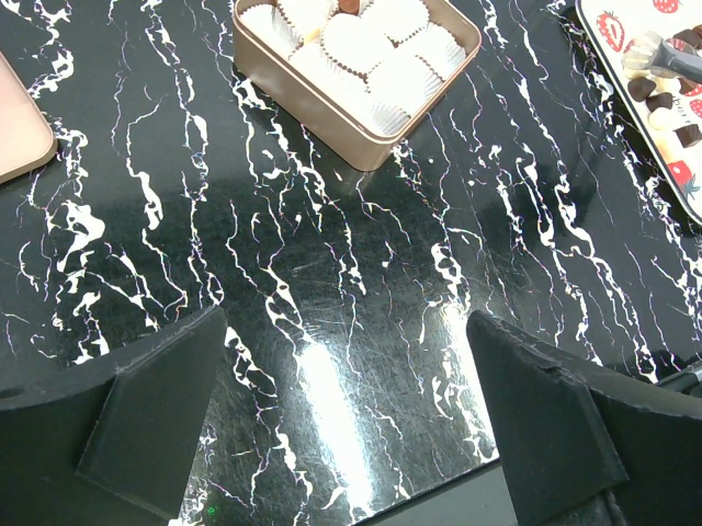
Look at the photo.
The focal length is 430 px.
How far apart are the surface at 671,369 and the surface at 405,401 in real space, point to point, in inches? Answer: 12.2 in
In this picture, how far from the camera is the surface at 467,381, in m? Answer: 0.391 m
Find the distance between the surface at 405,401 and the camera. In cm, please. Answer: 37.1 cm
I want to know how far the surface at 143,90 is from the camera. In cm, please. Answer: 38.2 cm
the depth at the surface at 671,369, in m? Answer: 0.454 m
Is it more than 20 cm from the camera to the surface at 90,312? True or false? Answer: true
